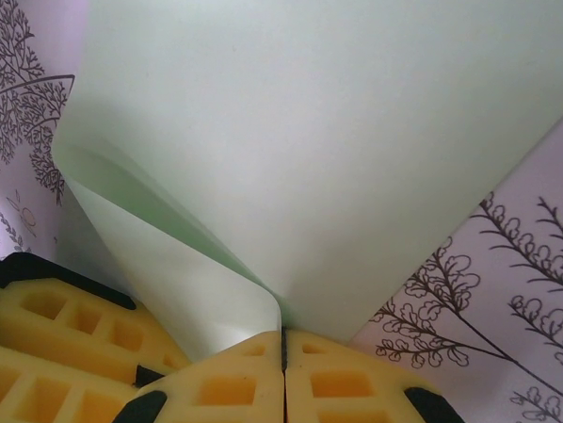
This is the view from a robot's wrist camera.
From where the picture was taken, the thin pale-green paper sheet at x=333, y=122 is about 0.07 m away.
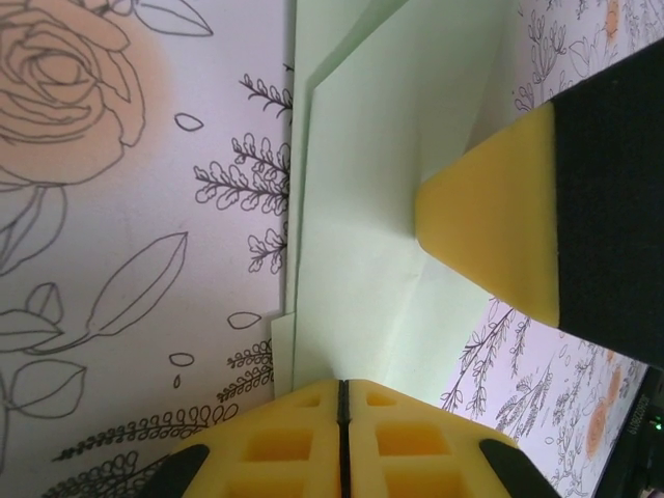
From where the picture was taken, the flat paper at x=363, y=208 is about 0.10 m away.
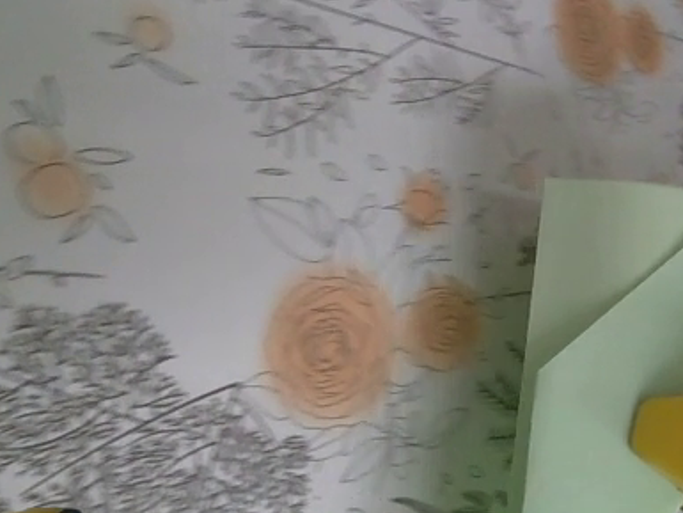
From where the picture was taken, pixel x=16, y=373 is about 0.14 m away.
